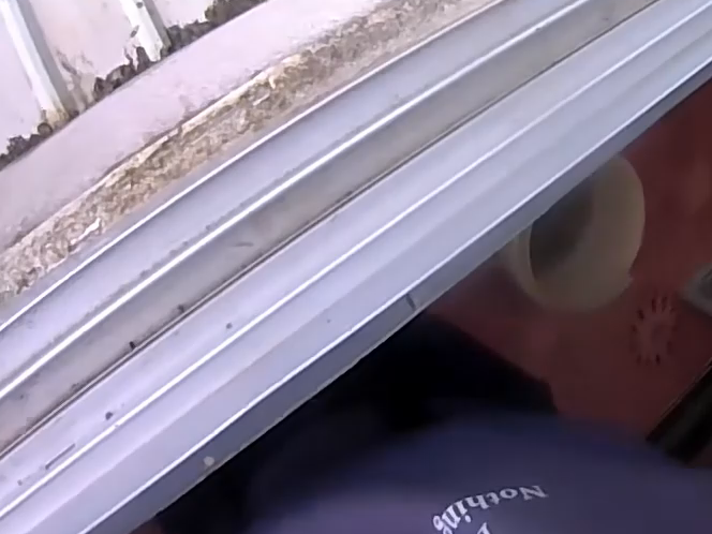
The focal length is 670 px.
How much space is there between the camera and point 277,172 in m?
0.298

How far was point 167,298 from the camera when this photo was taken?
29.5 cm

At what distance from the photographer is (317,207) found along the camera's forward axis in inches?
11.93

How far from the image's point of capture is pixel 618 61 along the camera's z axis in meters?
0.336

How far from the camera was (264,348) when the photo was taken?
0.985ft

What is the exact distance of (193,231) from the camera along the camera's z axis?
289 millimetres
